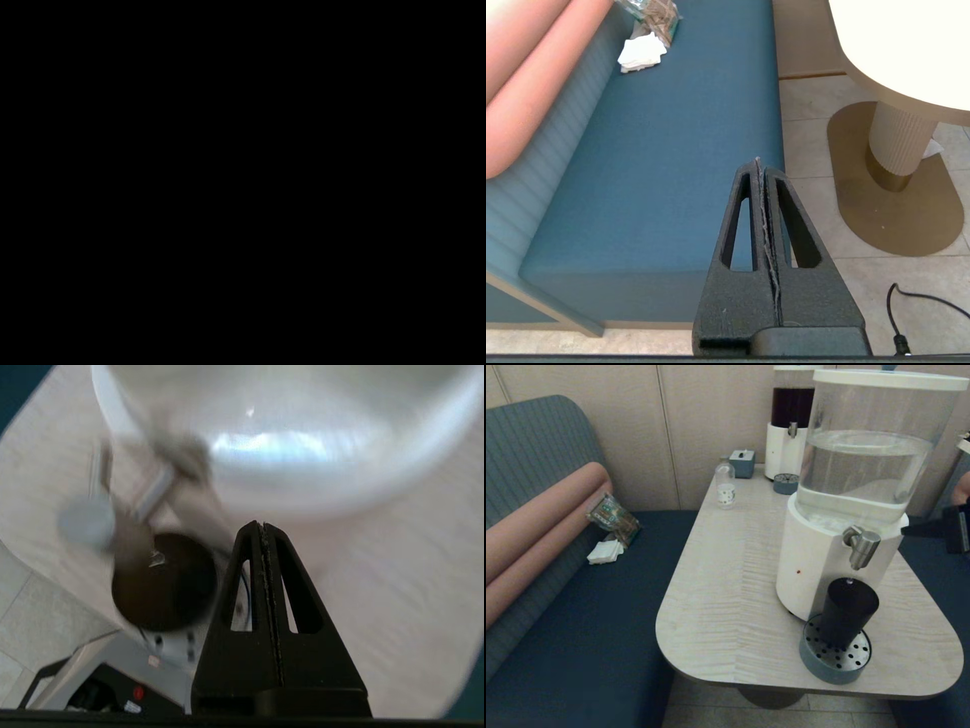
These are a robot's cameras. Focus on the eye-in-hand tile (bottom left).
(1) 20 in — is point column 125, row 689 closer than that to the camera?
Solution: No.
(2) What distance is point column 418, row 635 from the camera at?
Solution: It's roughly 34.9 cm from the lens.
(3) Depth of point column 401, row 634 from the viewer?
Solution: The depth is 35.0 cm.
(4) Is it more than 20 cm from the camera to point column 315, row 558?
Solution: Yes.
